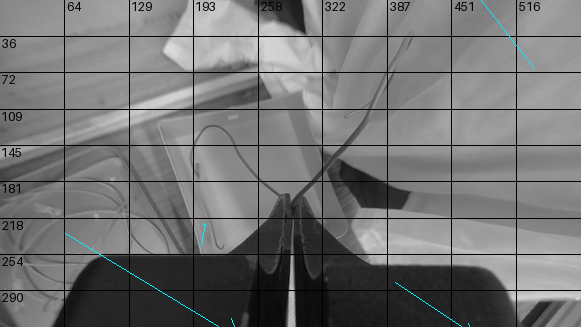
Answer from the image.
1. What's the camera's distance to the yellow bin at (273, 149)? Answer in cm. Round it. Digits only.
43
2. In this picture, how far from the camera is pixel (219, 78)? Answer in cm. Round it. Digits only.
42
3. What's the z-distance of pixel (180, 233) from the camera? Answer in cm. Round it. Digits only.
37
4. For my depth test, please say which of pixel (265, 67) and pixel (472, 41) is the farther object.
pixel (265, 67)
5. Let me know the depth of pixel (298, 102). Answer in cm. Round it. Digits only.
40
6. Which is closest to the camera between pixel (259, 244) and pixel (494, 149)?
pixel (259, 244)
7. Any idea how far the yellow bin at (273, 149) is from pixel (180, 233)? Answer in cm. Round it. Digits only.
17
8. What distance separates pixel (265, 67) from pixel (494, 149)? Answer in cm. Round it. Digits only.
30
